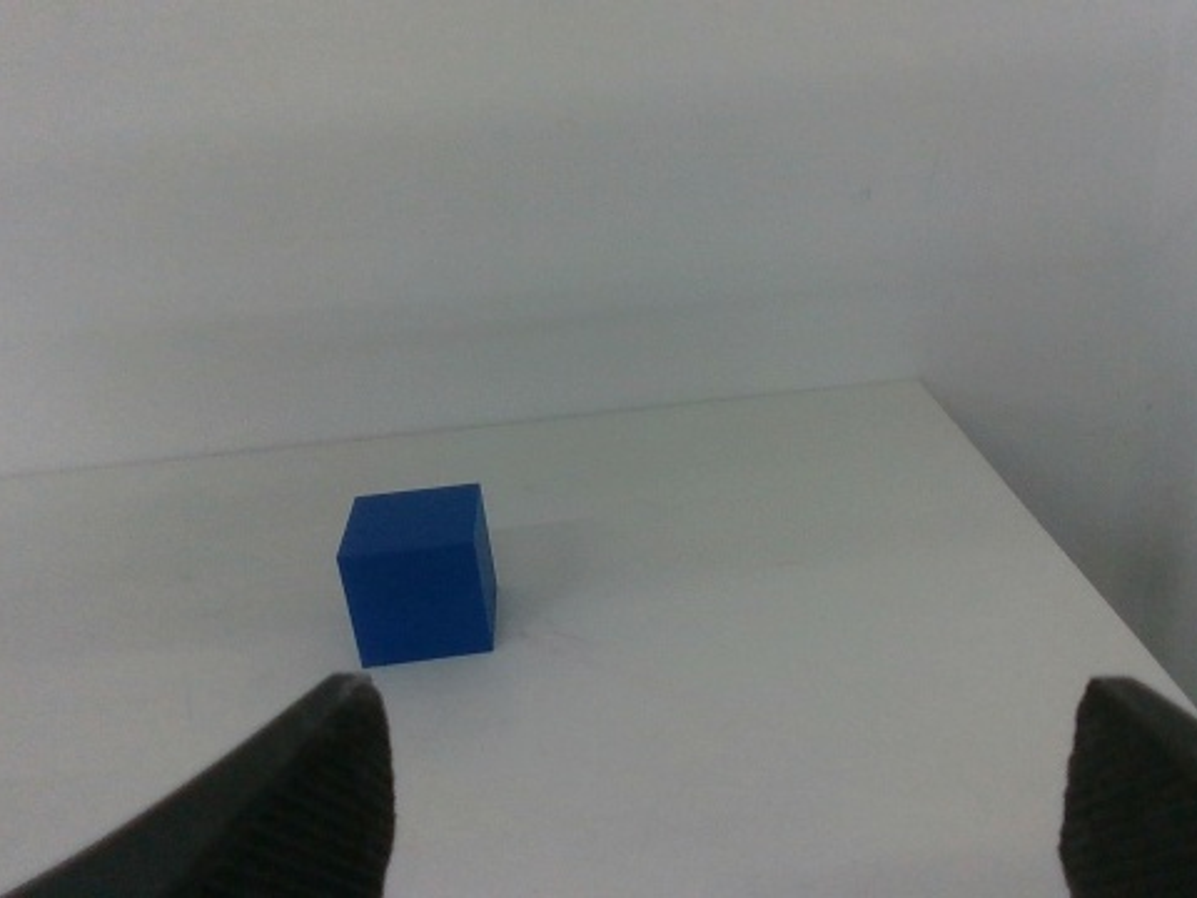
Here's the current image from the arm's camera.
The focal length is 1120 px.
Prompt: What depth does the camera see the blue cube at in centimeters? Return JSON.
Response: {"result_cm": 43.3}

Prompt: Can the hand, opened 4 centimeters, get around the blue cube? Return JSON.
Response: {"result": false}

